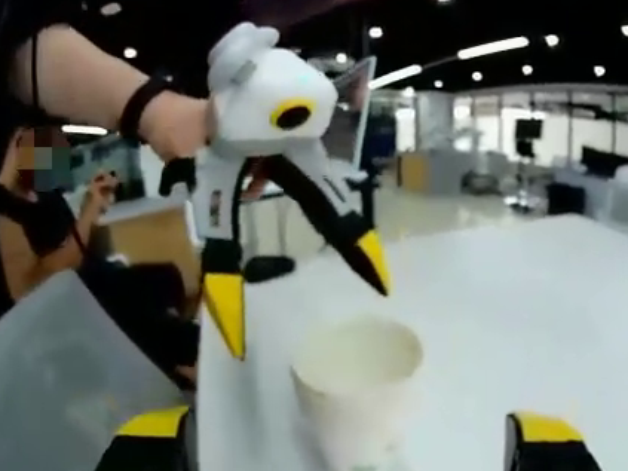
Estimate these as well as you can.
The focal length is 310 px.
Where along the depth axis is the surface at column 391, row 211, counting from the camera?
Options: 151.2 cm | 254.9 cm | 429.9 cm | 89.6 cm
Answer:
429.9 cm
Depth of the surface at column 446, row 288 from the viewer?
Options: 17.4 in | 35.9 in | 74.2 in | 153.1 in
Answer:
17.4 in
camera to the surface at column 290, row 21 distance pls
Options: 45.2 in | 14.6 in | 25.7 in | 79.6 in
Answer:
25.7 in
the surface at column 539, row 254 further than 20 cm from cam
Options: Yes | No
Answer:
Yes
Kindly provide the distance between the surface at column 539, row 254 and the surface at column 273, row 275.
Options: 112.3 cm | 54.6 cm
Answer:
54.6 cm
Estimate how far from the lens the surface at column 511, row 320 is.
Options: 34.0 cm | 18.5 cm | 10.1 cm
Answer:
34.0 cm
